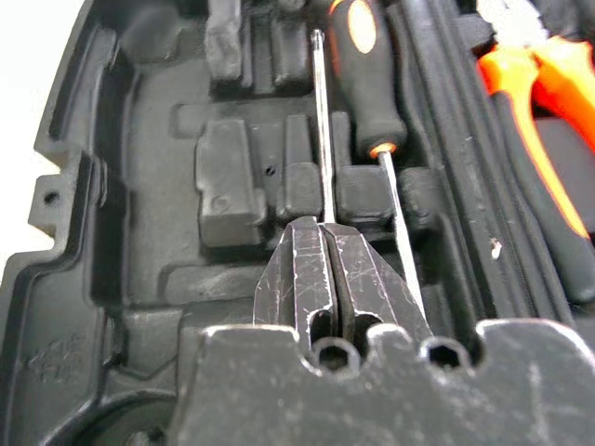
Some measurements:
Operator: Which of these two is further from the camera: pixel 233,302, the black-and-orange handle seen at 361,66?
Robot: The black-and-orange handle seen at 361,66 is the more distant one.
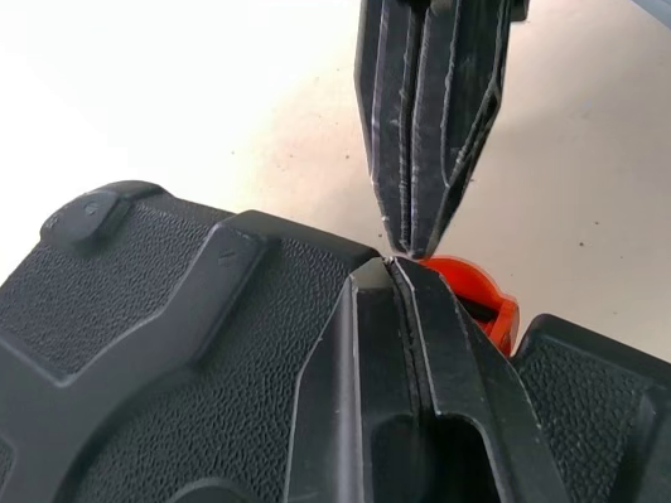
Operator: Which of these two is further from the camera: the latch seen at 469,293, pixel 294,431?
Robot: The latch seen at 469,293 is the more distant one.
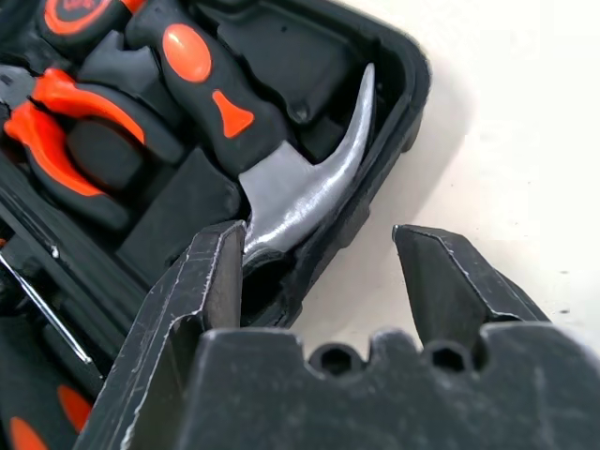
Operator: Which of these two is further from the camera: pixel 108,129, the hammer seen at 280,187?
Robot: Pixel 108,129 is the more distant one.
